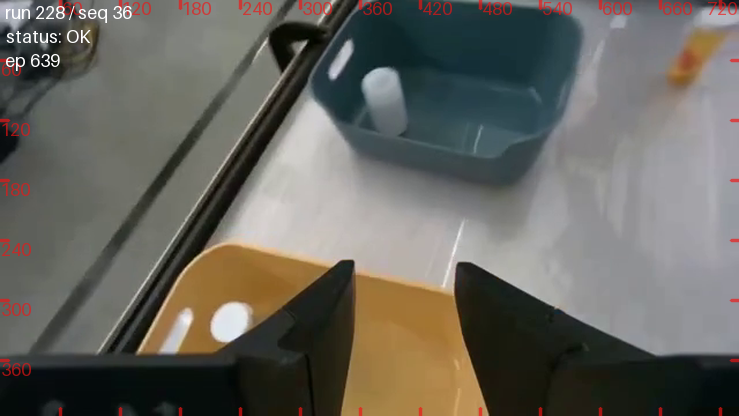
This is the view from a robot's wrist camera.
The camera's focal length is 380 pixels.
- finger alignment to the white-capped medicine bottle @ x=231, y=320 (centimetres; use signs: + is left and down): (+10.4, +9.6)
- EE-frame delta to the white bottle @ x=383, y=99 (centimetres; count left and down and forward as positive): (+0.1, -3.5, +25.2)
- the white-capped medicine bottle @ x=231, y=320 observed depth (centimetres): 24.5
